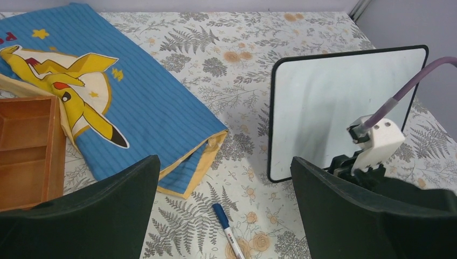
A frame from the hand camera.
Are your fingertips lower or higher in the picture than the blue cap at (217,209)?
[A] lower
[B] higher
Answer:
B
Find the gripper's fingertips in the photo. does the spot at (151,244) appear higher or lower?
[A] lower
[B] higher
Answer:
A
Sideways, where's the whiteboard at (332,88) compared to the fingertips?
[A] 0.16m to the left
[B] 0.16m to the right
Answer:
B
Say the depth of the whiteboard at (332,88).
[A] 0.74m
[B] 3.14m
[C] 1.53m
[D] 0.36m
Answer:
D
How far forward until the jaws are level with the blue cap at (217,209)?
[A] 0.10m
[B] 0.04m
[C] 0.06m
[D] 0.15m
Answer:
C
